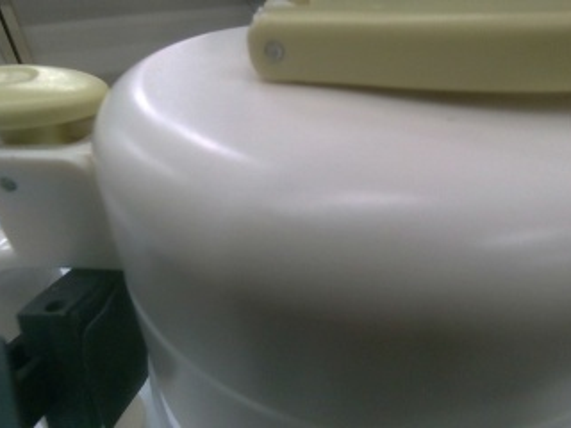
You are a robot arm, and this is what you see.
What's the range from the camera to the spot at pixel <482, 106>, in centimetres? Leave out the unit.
5.3

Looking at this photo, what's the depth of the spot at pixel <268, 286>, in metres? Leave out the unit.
0.043

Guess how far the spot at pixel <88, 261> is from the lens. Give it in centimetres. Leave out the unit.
6.7

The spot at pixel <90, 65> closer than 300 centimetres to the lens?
Yes

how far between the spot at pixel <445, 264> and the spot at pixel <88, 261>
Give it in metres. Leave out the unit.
0.057

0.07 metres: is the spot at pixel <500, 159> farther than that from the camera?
No

